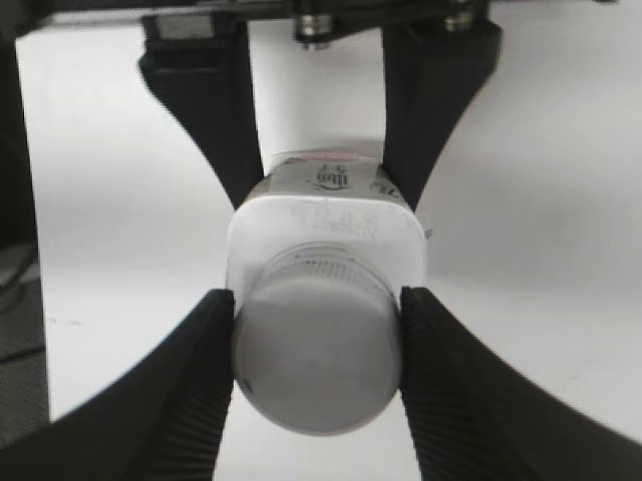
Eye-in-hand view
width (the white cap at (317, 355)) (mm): 36
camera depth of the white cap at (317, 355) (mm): 108
